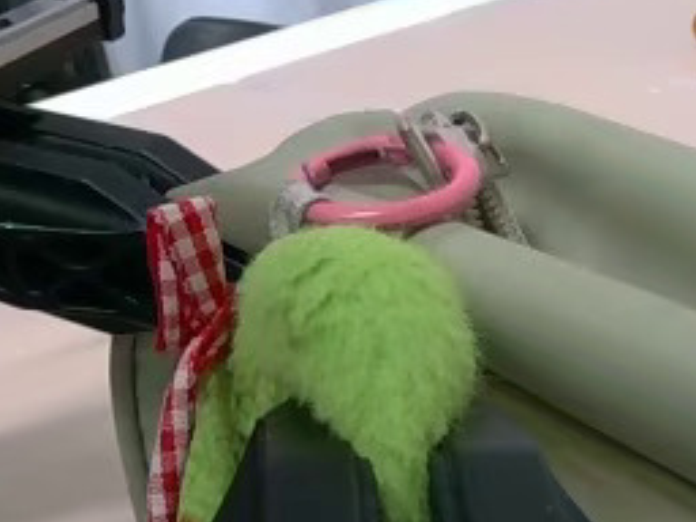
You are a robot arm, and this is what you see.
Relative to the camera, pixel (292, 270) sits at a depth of 9.4 cm.
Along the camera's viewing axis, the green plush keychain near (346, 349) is 8.6 cm out.
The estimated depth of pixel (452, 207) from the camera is 13.0 cm.
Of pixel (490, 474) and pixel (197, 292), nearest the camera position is pixel (490, 474).
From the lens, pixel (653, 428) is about 10.4 cm away.
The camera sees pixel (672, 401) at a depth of 10.2 cm.
